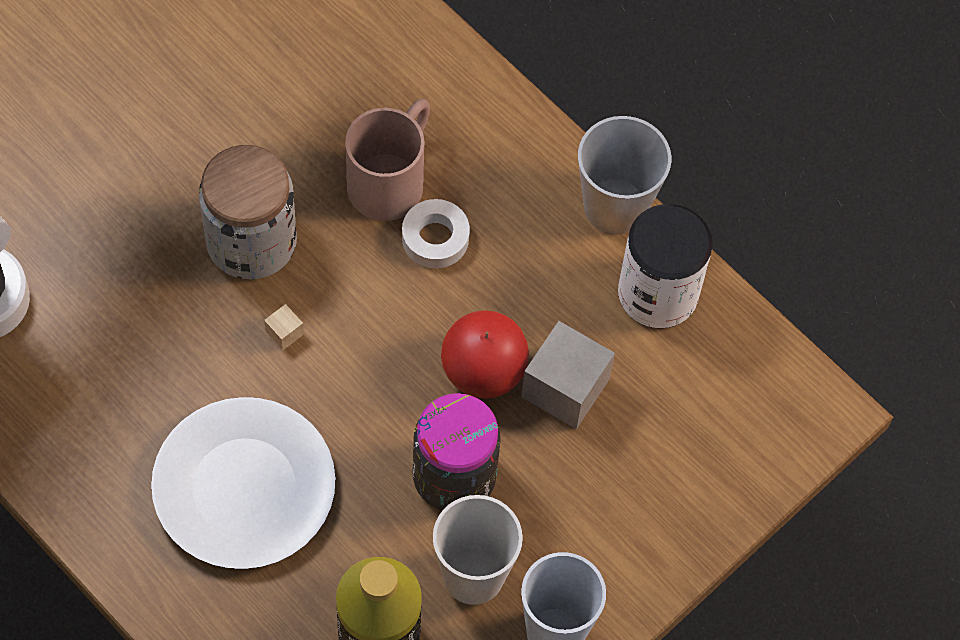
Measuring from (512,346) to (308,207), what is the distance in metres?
0.258

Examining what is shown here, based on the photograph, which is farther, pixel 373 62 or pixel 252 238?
pixel 373 62

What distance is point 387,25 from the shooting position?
2.317 meters

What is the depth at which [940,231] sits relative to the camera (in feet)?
9.639

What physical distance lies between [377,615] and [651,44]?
1283mm

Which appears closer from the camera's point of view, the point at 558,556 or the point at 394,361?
the point at 558,556

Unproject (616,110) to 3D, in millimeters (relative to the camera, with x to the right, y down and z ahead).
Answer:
(170, -260, 2994)

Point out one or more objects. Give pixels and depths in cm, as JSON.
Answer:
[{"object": "cup", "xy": [621, 171], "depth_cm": 223.9}]

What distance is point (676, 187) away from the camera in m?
2.951

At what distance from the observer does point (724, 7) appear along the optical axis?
3063 millimetres

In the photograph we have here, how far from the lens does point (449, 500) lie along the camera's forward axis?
207.6 cm

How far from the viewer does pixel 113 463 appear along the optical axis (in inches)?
83.36

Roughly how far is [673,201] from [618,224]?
748 mm

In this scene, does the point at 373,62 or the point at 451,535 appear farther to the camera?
the point at 373,62

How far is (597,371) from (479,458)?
0.508 feet

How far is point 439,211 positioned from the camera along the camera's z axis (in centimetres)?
221.2

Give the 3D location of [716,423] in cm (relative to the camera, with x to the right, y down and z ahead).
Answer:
(21.1, 9.2, 215.4)

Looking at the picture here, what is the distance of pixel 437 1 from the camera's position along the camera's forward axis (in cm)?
233.0
